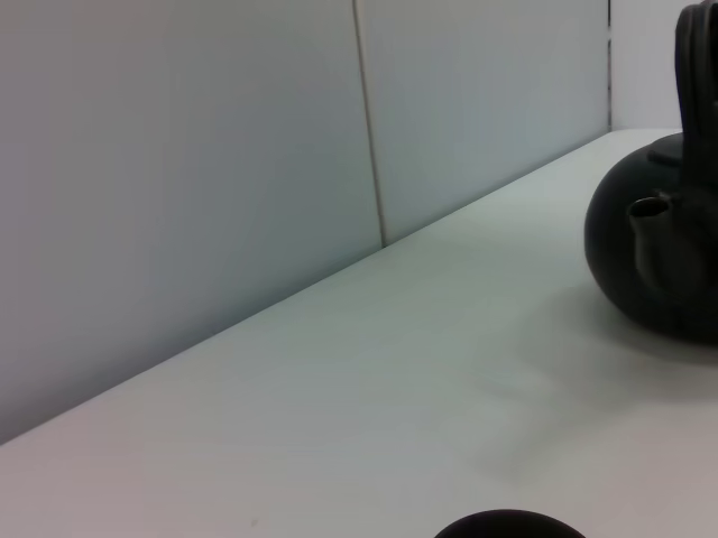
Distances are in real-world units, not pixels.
The point at column 194, row 80 and the point at column 155, row 504 sit about 23.5 centimeters from each other.
Comparing how far the point at column 431, row 55 and the point at column 396, row 430 are from the camera, the nearer is the point at column 396, row 430.
The point at column 396, row 430 and the point at column 431, row 55 sit about 33.8 centimeters from each other.
